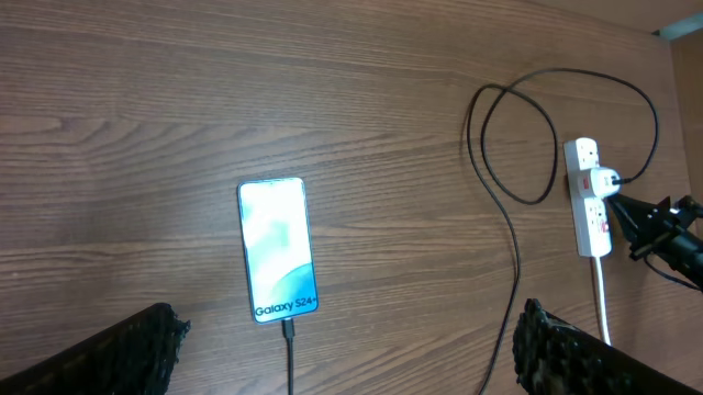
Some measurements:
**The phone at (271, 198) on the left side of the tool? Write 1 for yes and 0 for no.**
1

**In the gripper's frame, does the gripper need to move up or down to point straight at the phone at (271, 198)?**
down

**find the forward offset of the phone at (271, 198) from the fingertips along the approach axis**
~11.6 inches

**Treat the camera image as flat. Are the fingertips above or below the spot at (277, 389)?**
above

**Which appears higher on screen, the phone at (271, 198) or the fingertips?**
the phone at (271, 198)

